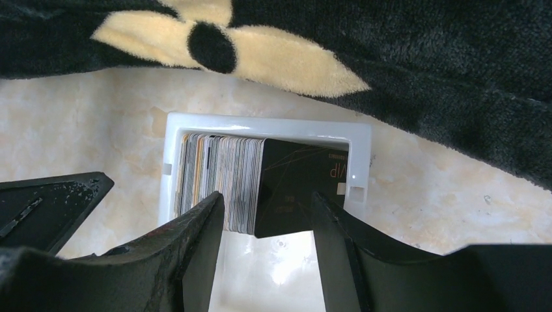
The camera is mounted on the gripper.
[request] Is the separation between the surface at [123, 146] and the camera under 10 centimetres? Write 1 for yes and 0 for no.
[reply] 0
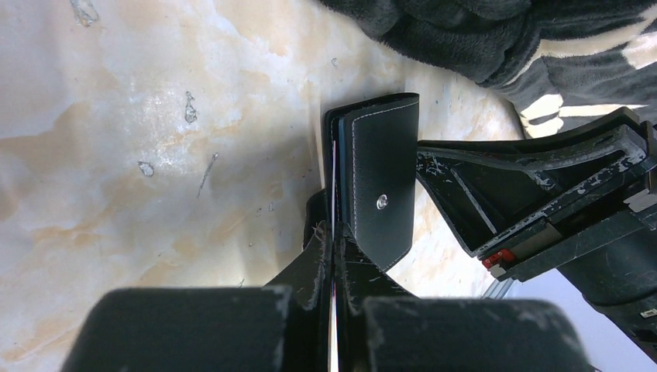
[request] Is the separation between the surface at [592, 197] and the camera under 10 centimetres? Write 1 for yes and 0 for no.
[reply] 0
